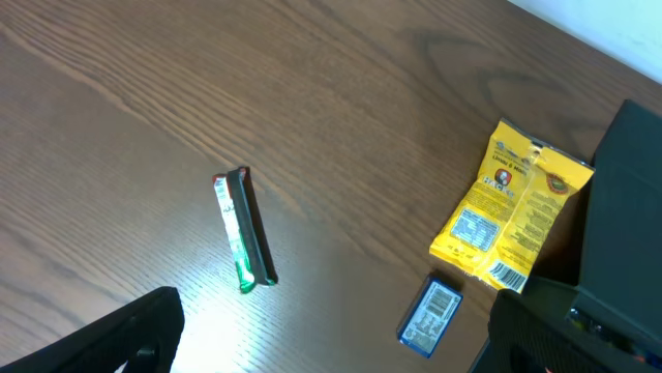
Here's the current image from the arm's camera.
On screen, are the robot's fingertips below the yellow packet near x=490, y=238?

Yes.

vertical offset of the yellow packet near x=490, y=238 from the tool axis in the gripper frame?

13.5 cm down.

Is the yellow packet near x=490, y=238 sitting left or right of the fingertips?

Right.

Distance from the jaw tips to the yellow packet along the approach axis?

Around 22.6 cm.

